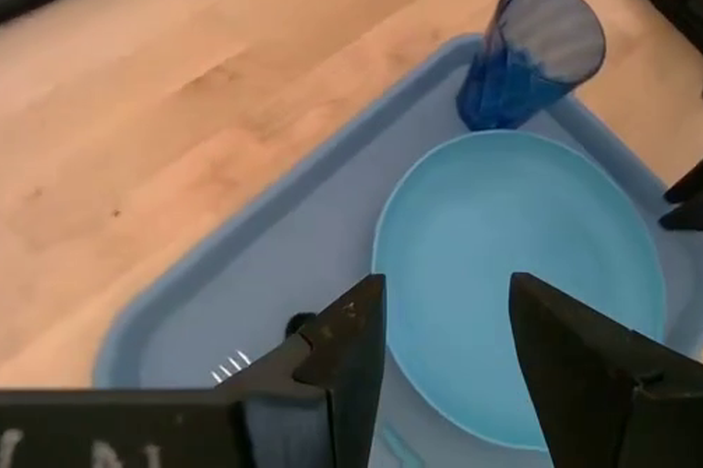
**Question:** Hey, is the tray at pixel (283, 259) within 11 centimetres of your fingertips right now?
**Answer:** No.

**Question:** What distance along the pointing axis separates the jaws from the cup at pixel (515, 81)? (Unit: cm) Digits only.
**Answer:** 24.8

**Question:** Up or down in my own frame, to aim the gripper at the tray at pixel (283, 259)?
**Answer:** down

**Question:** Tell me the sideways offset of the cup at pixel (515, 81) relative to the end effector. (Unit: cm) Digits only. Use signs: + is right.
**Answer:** 6.6

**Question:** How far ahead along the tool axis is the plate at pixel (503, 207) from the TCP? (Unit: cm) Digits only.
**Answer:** 27.5

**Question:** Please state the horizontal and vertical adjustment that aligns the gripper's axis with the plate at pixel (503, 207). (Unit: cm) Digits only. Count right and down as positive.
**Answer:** (7.1, 6.8)

